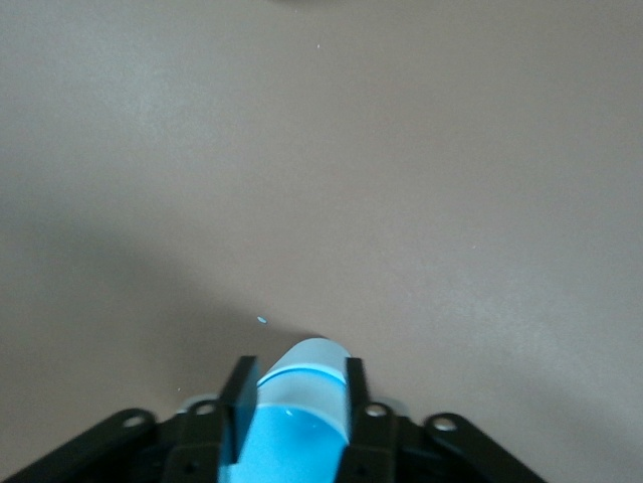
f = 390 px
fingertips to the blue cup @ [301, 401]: 0.6 inches
